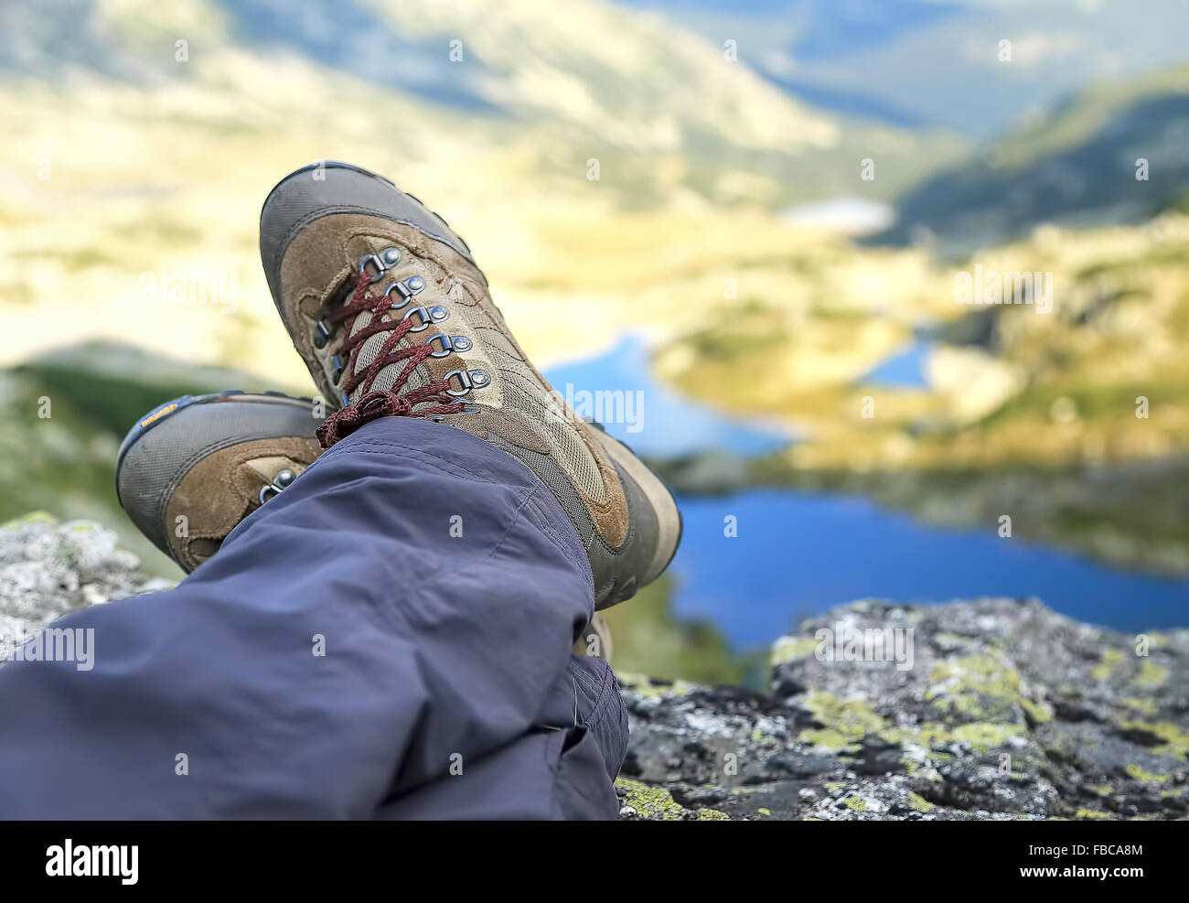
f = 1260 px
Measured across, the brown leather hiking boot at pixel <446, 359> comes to 108 mm.
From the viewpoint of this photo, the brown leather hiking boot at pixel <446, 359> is 593 mm away.
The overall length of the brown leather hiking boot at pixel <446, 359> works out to 270 mm.
